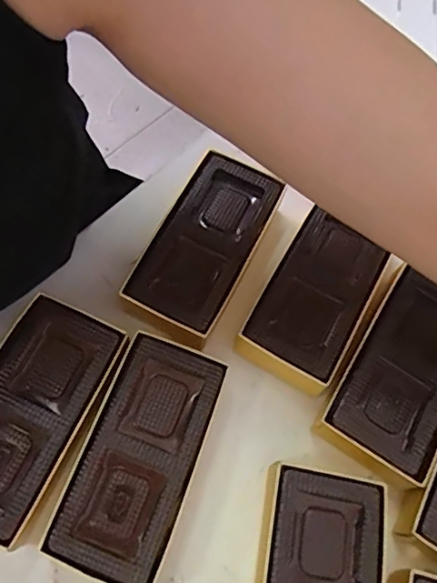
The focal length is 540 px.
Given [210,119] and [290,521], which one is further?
[290,521]

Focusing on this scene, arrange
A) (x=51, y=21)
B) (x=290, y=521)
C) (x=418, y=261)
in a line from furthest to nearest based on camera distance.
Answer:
(x=290, y=521) > (x=418, y=261) > (x=51, y=21)

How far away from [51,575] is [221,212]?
21.5 centimetres

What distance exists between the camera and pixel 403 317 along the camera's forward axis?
0.31 meters

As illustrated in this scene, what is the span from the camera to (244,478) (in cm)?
30.3

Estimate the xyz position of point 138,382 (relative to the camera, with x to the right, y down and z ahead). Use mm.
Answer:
(-43, 48, 291)

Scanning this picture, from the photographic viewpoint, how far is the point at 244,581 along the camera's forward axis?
0.934 feet

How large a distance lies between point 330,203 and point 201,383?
4.67 inches

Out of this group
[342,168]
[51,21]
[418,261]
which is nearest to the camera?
[51,21]

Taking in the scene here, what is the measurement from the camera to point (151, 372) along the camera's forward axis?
0.29m

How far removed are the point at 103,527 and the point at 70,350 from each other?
88mm

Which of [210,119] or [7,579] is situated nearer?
[210,119]

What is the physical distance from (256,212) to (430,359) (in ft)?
0.42

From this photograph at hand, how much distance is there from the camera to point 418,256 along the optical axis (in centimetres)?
24.4

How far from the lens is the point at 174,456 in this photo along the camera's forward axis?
280mm

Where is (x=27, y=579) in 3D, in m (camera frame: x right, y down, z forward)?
(-0.095, 0.143, 0.278)

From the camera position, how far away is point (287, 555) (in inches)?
10.67

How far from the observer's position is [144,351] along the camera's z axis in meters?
0.29

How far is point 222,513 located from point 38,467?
99 millimetres

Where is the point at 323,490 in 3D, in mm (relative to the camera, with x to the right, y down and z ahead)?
(52, 98, 278)

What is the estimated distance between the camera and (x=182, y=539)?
291mm

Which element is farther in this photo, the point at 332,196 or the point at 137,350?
the point at 137,350

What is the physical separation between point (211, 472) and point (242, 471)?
0.055 ft
